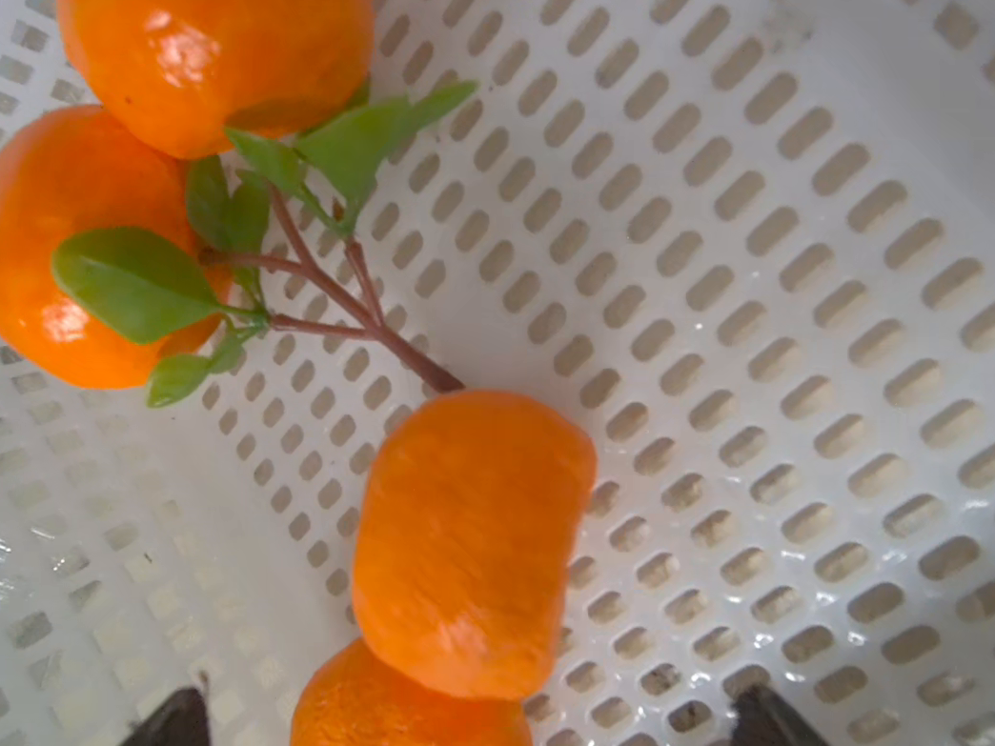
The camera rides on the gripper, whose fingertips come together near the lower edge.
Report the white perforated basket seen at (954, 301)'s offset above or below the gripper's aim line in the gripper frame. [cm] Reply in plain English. The gripper's vertical error to the white perforated basket seen at (954, 301), expressed in its own frame, is 4.4 centimetres up.
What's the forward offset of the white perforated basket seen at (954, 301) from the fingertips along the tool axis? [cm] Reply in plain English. The approach-axis offset between the TCP and the white perforated basket seen at (954, 301) is 5.5 centimetres.
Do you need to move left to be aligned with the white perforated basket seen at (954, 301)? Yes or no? No
